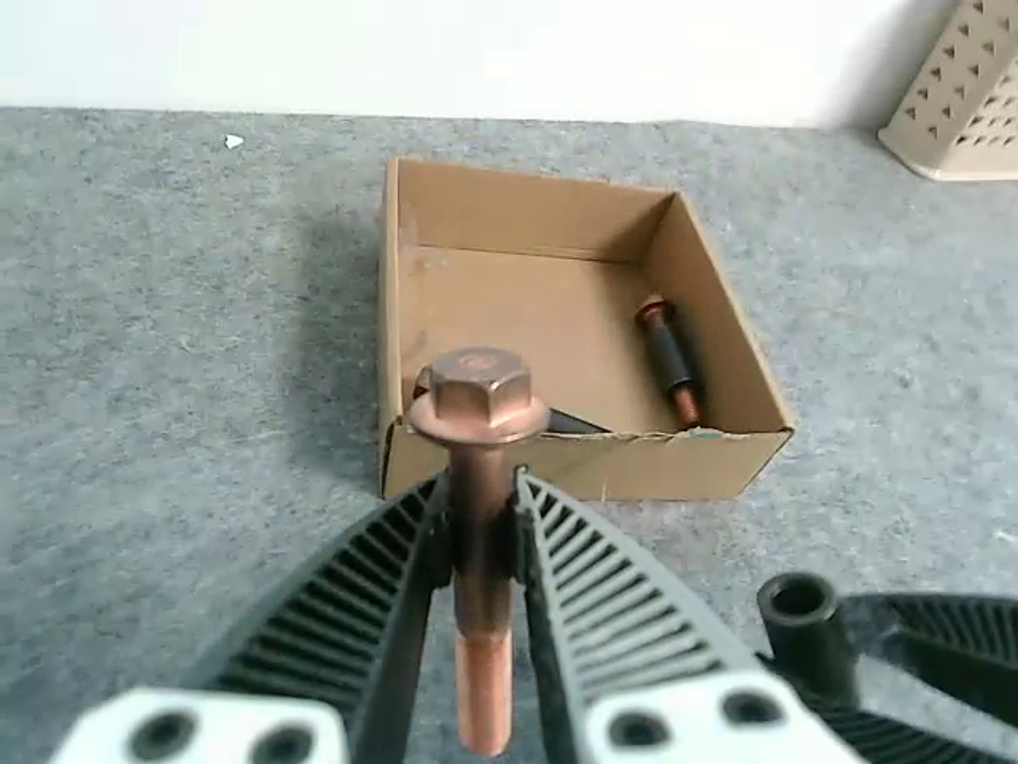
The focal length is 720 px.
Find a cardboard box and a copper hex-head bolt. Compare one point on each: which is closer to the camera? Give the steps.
Cardboard box: at (532, 266), depth ≈ 38.5 cm
Copper hex-head bolt: at (479, 406), depth ≈ 11.1 cm
Depths: 11.1 < 38.5
Closer: copper hex-head bolt
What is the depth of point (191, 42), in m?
0.392
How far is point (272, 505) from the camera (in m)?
0.264
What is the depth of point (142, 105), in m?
0.410
